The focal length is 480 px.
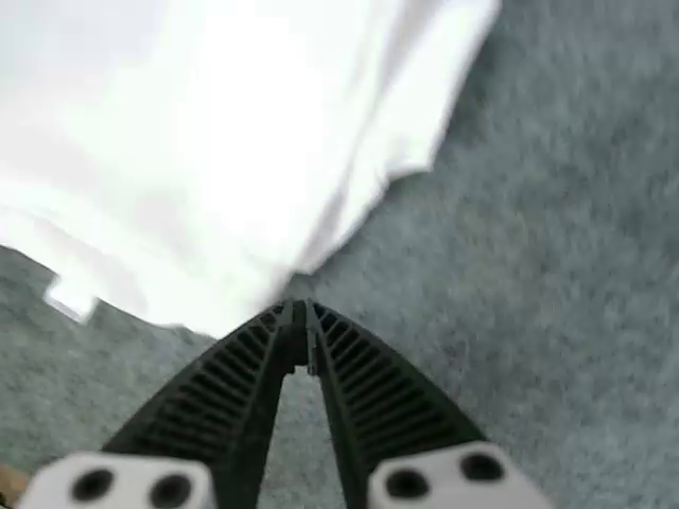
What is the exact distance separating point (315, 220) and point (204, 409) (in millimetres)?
94

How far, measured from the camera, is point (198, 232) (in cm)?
18.1

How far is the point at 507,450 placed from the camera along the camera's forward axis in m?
0.23

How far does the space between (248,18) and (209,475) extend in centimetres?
13.0

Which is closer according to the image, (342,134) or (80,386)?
(342,134)

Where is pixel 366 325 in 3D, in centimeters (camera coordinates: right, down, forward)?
(1.4, 3.2, 20.3)

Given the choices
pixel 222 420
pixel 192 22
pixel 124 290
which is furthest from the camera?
pixel 124 290

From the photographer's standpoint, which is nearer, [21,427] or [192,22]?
[192,22]

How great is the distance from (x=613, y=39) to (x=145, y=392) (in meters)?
0.23

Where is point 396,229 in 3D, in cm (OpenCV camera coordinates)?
(2.4, -0.7, 18.3)

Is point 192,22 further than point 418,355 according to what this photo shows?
No

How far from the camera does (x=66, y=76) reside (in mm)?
160

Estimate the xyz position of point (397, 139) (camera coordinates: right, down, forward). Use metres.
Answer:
(0.021, -0.037, 0.163)

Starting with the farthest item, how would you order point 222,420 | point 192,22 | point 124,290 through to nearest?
point 124,290, point 192,22, point 222,420

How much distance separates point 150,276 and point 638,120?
0.612ft

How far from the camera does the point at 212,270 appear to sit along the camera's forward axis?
0.619 ft

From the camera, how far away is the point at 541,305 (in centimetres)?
19.6

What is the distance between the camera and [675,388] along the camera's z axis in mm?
215

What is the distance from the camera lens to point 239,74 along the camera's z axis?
15.6 centimetres

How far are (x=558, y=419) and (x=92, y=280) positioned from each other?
213mm

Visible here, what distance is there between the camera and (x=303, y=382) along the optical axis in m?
0.22

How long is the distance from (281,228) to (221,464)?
107 mm

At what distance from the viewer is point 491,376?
0.698 feet
